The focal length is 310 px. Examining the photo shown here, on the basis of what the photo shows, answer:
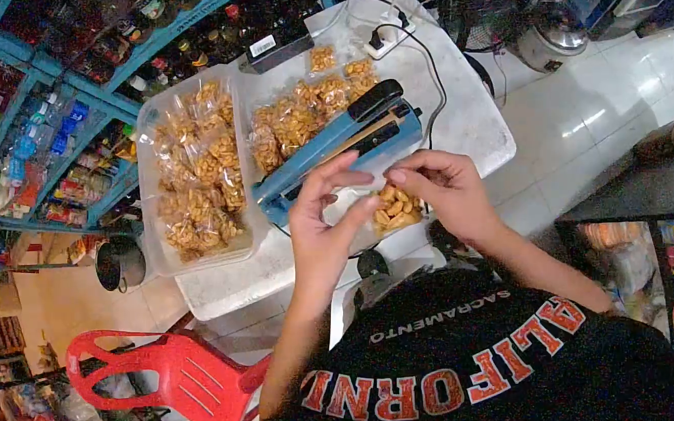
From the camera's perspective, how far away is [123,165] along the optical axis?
1.00 meters

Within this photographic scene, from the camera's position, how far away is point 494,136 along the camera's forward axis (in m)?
0.49

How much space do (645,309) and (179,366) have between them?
170.4cm

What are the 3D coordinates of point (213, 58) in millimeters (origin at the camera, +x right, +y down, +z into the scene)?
(-325, -373, 685)

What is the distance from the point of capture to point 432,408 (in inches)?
6.02

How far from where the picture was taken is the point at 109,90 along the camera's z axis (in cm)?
55.5

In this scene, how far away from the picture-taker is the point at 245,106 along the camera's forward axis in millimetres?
570

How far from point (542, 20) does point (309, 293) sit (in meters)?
1.42

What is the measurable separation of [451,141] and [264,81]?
0.38 m

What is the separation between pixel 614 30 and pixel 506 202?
3.769ft

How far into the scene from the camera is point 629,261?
0.70 m

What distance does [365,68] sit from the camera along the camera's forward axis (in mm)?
536

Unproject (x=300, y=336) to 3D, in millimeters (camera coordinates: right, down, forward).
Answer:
(-36, 114, 267)

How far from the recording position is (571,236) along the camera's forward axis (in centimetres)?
94.1

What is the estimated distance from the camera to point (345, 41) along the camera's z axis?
55.9 cm

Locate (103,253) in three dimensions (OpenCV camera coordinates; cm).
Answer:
(-135.9, 26.6, 142.3)
